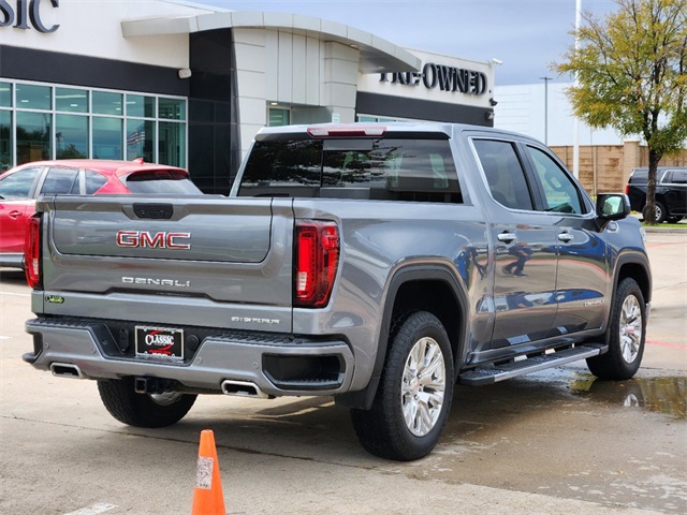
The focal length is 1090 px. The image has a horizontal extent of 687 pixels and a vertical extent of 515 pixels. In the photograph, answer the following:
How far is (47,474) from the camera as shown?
19.4ft

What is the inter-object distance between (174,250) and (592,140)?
7353 cm

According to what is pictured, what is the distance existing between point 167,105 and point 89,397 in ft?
73.7

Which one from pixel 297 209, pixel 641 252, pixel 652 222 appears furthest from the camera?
pixel 652 222

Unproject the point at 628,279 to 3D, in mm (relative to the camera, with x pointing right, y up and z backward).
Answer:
(2384, -184, -9109)

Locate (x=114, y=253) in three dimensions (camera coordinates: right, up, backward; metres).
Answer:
(-1.28, 0.02, -6.07)

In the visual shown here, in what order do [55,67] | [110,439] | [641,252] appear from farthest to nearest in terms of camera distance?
[55,67], [641,252], [110,439]

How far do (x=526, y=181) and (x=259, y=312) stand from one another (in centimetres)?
290

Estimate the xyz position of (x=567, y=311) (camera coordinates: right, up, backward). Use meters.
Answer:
(1.64, -0.40, -7.98)

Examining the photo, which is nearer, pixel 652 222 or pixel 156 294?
pixel 156 294

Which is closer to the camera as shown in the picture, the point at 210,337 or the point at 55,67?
the point at 210,337

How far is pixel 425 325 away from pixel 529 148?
232 cm

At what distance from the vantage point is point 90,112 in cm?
2730

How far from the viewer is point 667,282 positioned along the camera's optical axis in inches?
704

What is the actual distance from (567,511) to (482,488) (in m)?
0.53

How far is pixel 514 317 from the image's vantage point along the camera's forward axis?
7.27 meters

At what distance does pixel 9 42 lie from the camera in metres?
25.2

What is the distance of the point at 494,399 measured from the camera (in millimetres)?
8258

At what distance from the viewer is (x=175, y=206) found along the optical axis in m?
5.86

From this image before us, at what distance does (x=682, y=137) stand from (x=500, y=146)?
32492mm

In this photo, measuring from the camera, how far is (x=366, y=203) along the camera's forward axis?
19.3 ft

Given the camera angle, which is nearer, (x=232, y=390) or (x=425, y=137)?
(x=232, y=390)

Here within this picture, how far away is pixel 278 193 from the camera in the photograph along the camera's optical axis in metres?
7.75
